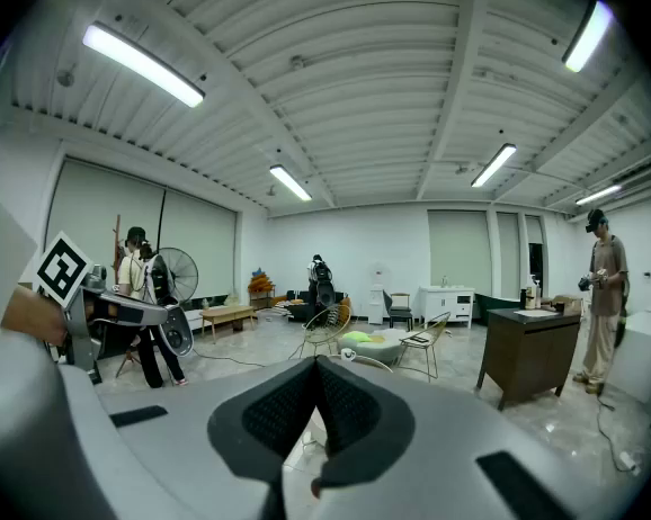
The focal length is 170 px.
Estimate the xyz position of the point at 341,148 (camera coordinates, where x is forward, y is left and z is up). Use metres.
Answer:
(2.223, -0.239, 1.605)

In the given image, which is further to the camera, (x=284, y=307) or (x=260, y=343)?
(x=284, y=307)

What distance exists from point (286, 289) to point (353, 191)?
2.85m

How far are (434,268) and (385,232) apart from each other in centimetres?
134.0

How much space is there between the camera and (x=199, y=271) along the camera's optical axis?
2.78 metres

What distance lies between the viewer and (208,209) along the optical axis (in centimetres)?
297.8

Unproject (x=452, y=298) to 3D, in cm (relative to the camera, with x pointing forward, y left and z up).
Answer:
(276.5, -241.3, -69.3)

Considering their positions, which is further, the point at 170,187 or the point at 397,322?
the point at 397,322

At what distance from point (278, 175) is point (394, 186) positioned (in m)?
2.30

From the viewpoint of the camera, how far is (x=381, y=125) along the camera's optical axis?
1750 mm

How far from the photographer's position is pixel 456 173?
2.01 metres

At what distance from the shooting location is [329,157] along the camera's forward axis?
2430 millimetres

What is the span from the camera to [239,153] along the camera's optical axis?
2149 mm

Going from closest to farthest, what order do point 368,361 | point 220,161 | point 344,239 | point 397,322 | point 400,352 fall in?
point 368,361, point 400,352, point 220,161, point 397,322, point 344,239

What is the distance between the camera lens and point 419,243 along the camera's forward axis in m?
3.47

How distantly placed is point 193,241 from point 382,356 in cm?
350.5

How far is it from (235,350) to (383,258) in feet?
10.79

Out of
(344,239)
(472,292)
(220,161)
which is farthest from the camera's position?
(344,239)

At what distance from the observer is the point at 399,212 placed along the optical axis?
3649 mm

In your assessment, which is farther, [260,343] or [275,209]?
[275,209]

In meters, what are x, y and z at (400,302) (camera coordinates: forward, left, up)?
(3.247, -1.533, -0.842)

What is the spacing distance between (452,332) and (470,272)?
60.96 inches

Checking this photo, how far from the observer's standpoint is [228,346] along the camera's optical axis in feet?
6.77
